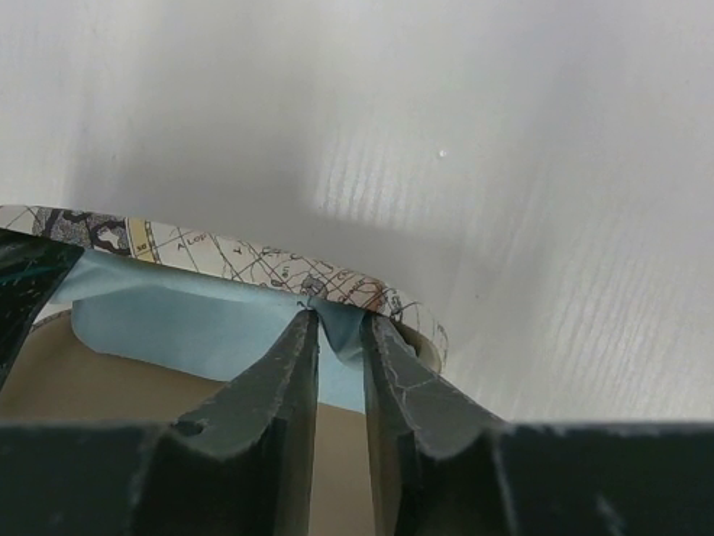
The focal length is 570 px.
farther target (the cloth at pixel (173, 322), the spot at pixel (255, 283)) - The cloth at pixel (173, 322).
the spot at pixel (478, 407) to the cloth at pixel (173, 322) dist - 13.8 centimeters.
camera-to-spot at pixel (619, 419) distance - 17.6 centimeters.
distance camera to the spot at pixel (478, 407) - 8.6 centimeters.
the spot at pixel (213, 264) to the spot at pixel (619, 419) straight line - 13.1 centimeters.
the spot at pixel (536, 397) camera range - 18.2 centimeters.
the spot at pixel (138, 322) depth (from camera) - 19.9 centimeters.
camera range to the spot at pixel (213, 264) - 15.6 centimeters.
